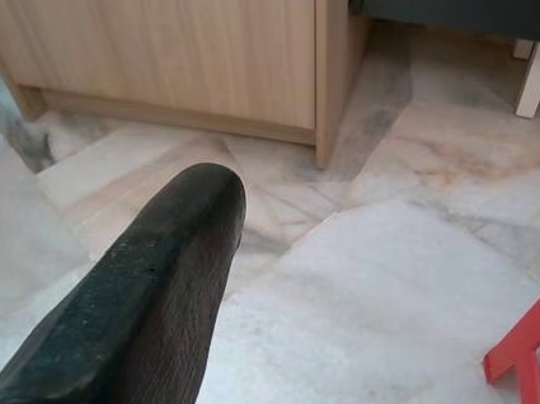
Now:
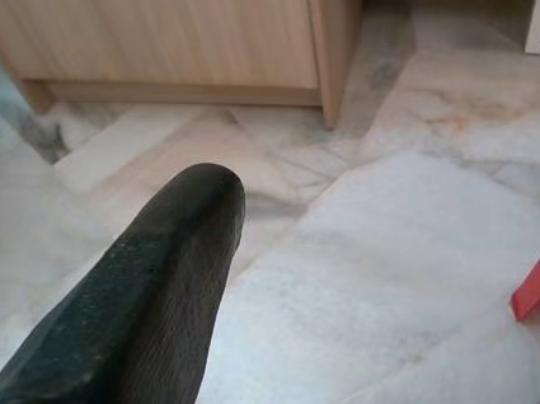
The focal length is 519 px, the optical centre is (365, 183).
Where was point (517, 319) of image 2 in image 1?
[488, 381]
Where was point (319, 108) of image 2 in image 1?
[312, 147]
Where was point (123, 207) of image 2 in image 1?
[104, 226]
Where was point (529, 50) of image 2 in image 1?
[520, 113]
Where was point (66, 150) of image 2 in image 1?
[52, 160]
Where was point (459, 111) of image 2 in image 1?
[448, 165]
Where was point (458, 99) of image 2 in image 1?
[448, 153]
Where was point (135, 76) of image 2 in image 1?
[133, 96]
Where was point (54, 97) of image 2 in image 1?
[46, 105]
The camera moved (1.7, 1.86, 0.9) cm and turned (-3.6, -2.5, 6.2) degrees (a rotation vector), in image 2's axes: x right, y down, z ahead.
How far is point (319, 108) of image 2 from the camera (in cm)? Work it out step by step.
Same point in image 1: (312, 147)
Lens distortion: small
With the camera's turn undone = (312, 147) rotated by (3.6, 2.5, -6.2) degrees = (329, 119)
Parallax in y = 119 - 108 = 11 px
Pixels from centre = 119 - 183 = -64 px
Depth = (focal length * move down - pixels from centre * move ahead) / parallax = (519 * 1.86 - (-64) * 0.9) / 11 = (965.34 - (-57.6)) / 11 = 1022.94 / 11 = 93.0 cm
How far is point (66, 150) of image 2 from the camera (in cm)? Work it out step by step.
Same point in image 1: (52, 160)
Lens distortion: small
With the camera's turn undone = (52, 160) rotated by (3.6, 2.5, -6.2) degrees = (79, 160)
Parallax in x = 79 - 66 = 13 px
Pixels from centre = 79 - 365 = -286 px
Depth = (focal length * move right - pixels from centre * move ahead) / parallax = (519 * 1.7 - (-286) * 0.9) / 13 = (882.3 - (-257.4)) / 13 = 1139.7 / 13 = 87.7 cm
